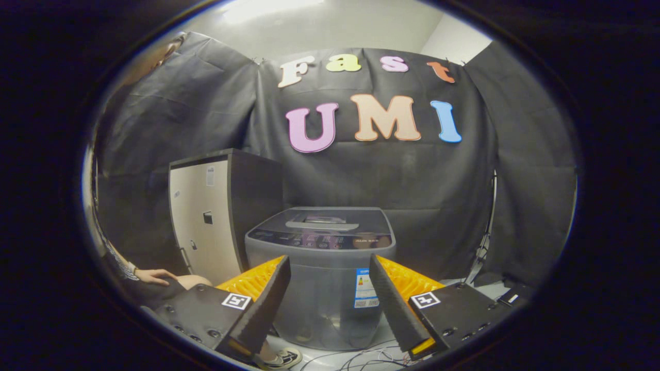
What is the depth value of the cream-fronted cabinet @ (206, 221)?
37.4 cm.
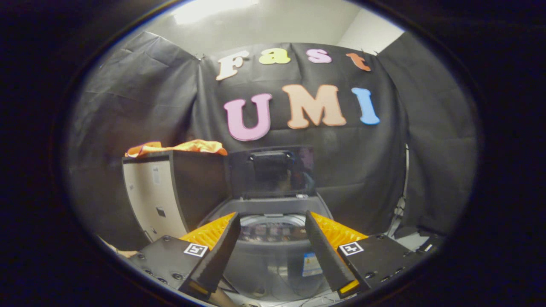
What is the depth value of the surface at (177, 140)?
74.6 cm.
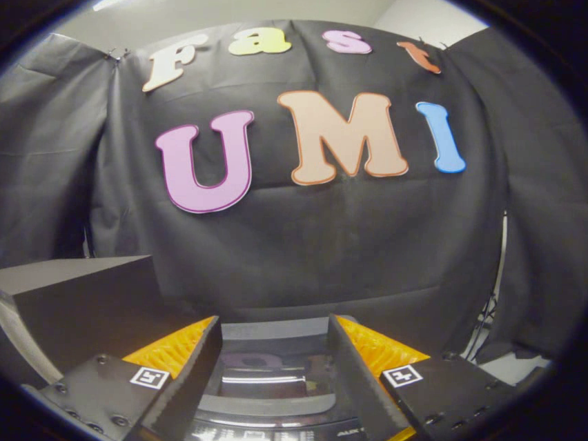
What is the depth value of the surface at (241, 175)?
54.8 cm.
